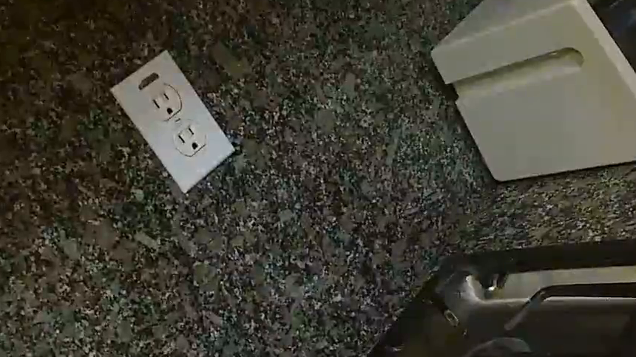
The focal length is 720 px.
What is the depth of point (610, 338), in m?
0.51
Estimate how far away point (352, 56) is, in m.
0.77
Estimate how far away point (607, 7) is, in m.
0.67
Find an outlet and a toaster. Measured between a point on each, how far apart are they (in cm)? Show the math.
Outlet: pixel (172, 117), depth ~ 64.6 cm
Toaster: pixel (573, 66), depth ~ 69.4 cm
Offset across the image ~ 39.2 cm
Depth offset = 69.4 - 64.6 = 4.8 cm
Distance = sqrt(offset across the image**2 + depth offset**2) = sqrt(39.2**2 + 4.8**2) = 39.5 cm
